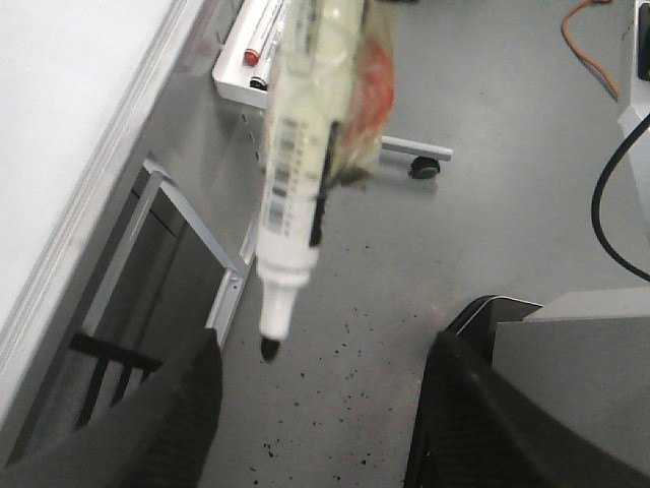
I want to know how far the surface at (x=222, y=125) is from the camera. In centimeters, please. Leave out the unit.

52.6

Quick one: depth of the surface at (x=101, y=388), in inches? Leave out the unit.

15.0

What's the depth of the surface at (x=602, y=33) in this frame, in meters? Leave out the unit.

1.337

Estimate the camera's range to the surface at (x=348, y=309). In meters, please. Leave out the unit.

1.075

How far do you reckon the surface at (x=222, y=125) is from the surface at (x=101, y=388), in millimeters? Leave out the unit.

277

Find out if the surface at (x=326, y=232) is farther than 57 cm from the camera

Yes.

